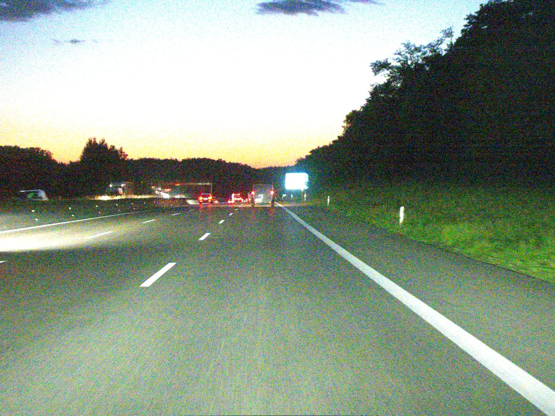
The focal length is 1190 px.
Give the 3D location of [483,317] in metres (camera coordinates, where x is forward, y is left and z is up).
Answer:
(14.88, -2.57, -1.36)

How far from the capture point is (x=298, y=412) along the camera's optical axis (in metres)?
8.26

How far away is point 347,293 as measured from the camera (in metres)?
17.9

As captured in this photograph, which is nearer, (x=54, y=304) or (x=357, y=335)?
(x=357, y=335)

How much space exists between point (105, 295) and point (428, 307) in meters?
4.62

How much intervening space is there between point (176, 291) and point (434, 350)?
686cm

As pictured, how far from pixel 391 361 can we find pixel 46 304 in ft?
20.3

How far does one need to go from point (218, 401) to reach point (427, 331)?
5.06m

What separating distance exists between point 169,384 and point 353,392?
1.47 m

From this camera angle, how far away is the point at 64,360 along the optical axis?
10.6 meters

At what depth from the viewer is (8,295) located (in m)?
16.8

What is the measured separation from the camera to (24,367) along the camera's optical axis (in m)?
10.1

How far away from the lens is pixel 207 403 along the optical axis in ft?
28.4

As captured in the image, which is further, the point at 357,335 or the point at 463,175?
the point at 463,175

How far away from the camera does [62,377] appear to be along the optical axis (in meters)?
9.57

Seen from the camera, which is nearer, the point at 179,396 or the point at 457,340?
the point at 179,396

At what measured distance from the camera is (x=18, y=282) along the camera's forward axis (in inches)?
750

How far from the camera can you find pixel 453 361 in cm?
1100

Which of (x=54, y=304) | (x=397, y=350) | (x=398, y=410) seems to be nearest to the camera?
(x=398, y=410)

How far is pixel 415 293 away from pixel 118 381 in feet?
30.2

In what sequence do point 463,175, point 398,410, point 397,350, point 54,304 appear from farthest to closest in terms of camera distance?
point 463,175
point 54,304
point 397,350
point 398,410

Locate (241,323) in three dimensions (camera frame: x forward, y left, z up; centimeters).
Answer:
(1385, 42, -134)

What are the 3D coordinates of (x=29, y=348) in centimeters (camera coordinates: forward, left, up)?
(1131, 236, -134)
